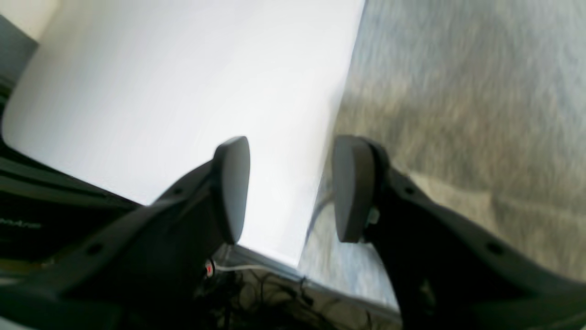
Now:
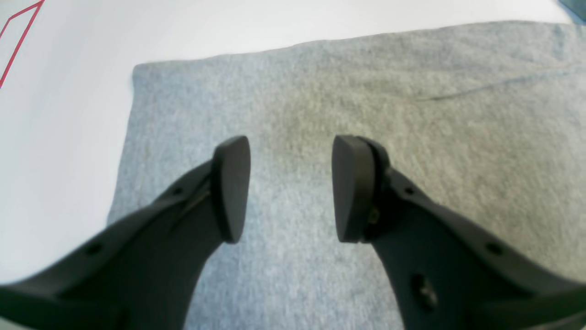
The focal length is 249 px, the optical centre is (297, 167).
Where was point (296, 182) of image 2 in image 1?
[551, 13]
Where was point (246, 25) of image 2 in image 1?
out of view
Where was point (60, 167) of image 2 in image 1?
out of view
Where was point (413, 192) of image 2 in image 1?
on the gripper
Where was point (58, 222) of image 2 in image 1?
[310, 15]
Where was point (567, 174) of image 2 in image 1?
out of view
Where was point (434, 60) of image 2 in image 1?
out of view
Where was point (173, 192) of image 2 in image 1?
on the gripper
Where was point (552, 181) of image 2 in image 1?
out of view
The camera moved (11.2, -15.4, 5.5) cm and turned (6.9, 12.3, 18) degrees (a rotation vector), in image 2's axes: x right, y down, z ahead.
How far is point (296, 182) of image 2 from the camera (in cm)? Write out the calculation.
Same point in image 1: (551, 13)
Lens distortion: too large to triangulate
Depth by eye ≈ 18.5 cm
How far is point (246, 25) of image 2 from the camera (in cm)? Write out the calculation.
Same point in image 1: out of view, so can't triangulate
Depth by eye ≈ 24.6 cm
